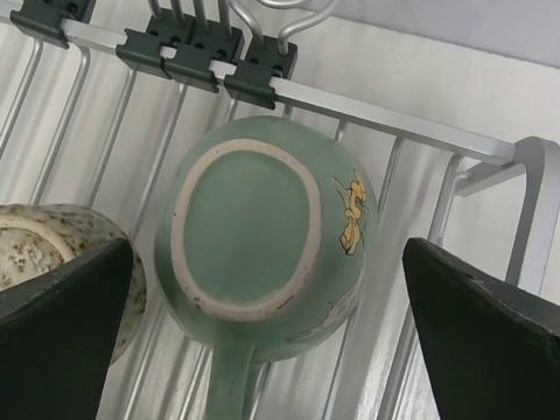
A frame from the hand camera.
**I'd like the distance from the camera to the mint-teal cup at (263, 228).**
Around 12.6 centimetres.

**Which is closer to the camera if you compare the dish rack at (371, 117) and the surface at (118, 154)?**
The dish rack at (371, 117).

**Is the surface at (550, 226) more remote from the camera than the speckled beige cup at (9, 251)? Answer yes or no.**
No.

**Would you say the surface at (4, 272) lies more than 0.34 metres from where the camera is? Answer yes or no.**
No.

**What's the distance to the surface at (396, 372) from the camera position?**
Around 22.3 centimetres.

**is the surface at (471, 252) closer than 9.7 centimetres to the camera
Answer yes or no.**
No.

